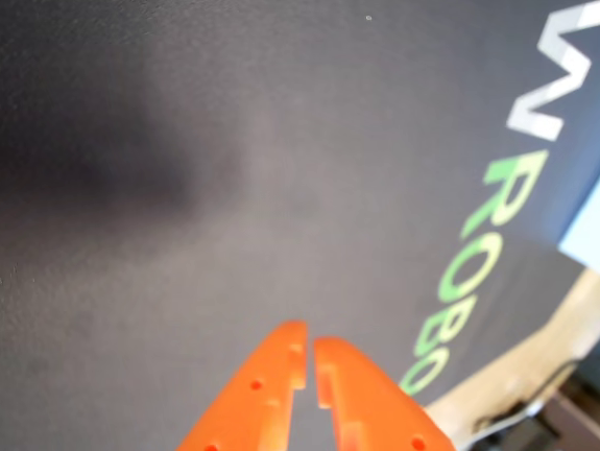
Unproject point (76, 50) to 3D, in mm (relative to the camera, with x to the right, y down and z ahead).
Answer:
(-71, -55, 80)

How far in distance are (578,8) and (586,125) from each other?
0.411 feet

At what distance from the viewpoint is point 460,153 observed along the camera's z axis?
0.184 metres

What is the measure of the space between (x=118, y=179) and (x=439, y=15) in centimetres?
17.1

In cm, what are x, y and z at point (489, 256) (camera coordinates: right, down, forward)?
(20.5, 3.4, 27.8)

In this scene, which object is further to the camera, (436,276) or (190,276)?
(436,276)

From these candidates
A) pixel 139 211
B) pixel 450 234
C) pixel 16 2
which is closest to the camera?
pixel 16 2

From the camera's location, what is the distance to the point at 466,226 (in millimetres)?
231

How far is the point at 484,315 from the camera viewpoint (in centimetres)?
34.8

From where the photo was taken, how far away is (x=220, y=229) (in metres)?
0.127

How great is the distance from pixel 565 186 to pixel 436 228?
20.2 cm

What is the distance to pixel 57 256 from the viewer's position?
0.101 metres

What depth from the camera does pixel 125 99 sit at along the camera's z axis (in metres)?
0.091

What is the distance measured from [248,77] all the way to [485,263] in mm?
303

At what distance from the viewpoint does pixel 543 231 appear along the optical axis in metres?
0.312

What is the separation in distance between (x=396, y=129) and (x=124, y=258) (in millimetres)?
155

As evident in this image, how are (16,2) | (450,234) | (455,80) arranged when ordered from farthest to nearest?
(450,234) > (455,80) > (16,2)

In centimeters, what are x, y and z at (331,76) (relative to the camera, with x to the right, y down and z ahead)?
(1.5, -6.9, 12.0)

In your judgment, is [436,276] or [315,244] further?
[436,276]

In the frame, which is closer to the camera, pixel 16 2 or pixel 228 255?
pixel 16 2

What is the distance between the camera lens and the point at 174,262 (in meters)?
0.124

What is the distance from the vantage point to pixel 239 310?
0.509ft
